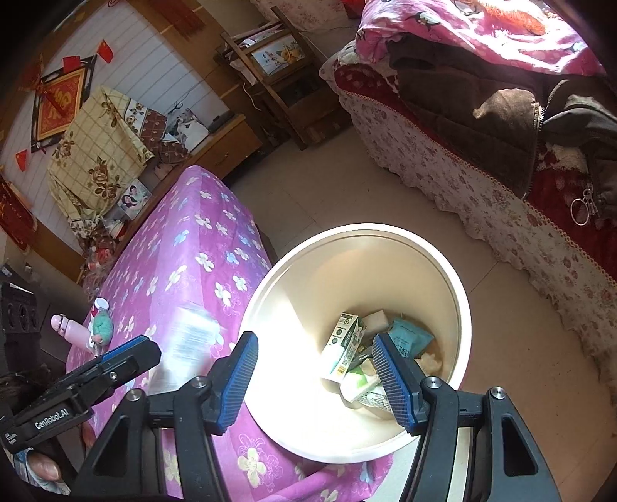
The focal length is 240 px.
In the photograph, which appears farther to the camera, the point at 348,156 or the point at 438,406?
the point at 348,156

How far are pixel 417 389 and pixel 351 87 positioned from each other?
1.971ft

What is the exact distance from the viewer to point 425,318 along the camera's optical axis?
37.1 centimetres

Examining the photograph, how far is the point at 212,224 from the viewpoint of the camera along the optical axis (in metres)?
0.467

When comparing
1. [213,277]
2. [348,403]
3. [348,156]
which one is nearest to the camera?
[213,277]

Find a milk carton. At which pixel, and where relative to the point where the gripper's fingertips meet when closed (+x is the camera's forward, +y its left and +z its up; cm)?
(343,348), offset (25.5, -5.2, -9.1)

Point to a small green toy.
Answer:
(102, 328)

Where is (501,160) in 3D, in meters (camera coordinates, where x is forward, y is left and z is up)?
(0.223, -0.265, 0.156)

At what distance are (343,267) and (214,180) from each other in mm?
576

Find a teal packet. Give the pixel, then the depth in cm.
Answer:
(411, 340), 38.4 cm

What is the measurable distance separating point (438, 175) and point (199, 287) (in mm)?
557

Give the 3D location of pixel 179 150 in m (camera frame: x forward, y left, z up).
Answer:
(1.260, 0.897, 0.819)

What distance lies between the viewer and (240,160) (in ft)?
4.444

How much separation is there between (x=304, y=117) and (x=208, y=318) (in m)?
1.235

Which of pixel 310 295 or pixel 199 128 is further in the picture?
pixel 199 128

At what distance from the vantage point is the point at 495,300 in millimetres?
443

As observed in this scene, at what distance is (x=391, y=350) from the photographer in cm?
9.8

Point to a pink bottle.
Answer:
(68,328)

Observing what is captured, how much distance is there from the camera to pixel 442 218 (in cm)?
62.7

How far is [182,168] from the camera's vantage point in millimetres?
1219

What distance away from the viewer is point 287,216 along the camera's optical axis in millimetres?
1020
